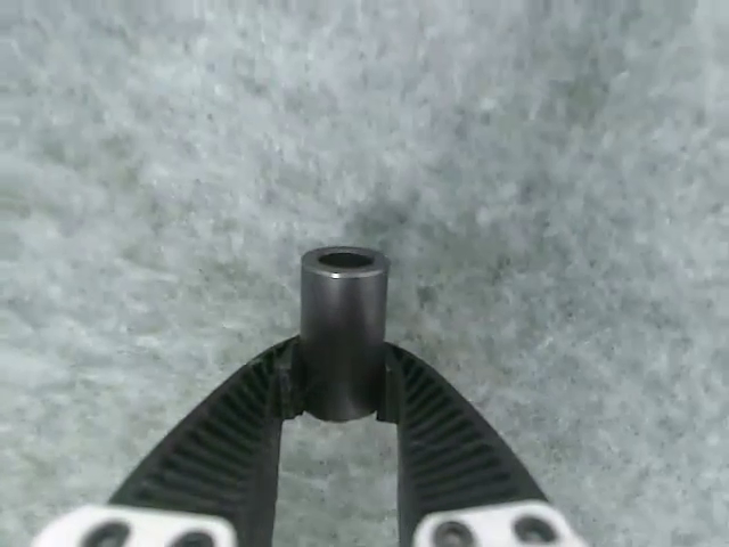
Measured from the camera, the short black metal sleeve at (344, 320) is 0.111 metres away.
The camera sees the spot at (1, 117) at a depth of 0.121 metres.
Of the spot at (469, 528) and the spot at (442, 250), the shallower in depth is the spot at (469, 528).
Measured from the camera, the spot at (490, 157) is 0.133 metres away.
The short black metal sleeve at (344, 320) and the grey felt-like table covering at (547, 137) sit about 0.073 metres from each other.
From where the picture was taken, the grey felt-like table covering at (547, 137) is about 0.134 metres away.
